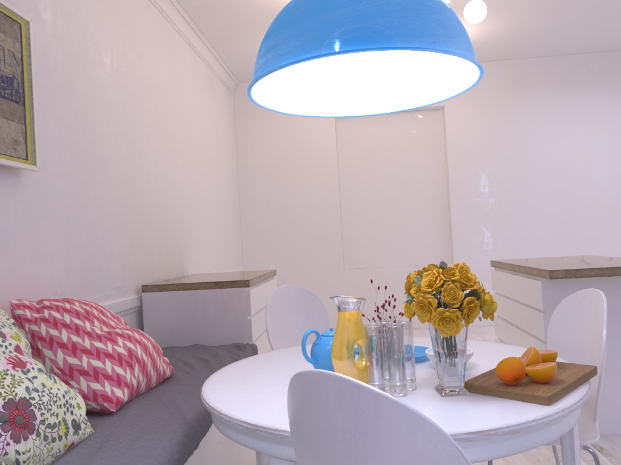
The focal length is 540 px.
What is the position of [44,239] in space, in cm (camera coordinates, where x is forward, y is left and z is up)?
(232, 115, -3)

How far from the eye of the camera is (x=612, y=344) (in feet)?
8.79

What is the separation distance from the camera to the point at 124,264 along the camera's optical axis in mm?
3092

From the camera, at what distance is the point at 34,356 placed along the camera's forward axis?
1.89 metres

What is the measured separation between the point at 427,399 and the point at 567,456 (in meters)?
0.38

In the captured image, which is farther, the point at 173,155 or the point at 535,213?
the point at 535,213

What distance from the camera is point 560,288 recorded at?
8.88 ft

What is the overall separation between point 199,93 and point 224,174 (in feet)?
3.25

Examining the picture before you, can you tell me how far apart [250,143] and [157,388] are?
434cm

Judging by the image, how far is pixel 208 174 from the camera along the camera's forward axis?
4.97 meters

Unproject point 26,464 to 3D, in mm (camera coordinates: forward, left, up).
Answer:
(1324, 699, -573)

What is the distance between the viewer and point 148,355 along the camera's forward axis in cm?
211

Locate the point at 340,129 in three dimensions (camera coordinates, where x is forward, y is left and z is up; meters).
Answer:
(6.25, -0.35, 1.20)

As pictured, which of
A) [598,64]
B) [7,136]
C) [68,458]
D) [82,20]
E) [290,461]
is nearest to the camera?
[290,461]

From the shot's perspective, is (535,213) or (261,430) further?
(535,213)

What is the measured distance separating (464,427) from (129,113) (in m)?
2.81

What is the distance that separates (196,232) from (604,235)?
4.37 m

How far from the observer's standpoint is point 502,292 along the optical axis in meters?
3.47

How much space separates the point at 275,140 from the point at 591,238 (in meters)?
3.66

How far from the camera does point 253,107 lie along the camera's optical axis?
6206 mm

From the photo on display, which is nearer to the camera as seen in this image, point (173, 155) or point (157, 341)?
point (157, 341)

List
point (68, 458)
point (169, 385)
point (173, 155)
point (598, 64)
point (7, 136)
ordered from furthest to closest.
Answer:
1. point (598, 64)
2. point (173, 155)
3. point (169, 385)
4. point (7, 136)
5. point (68, 458)

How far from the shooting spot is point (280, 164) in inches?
243
